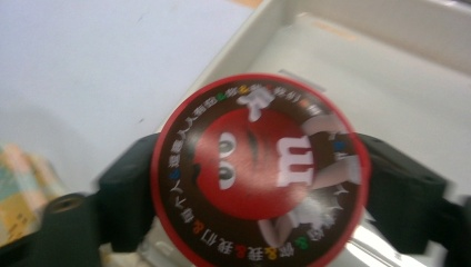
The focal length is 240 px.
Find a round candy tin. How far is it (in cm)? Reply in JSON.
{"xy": [260, 161], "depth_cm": 7.5}
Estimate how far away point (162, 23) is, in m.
0.21
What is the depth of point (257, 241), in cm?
6.7
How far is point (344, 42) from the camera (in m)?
0.18
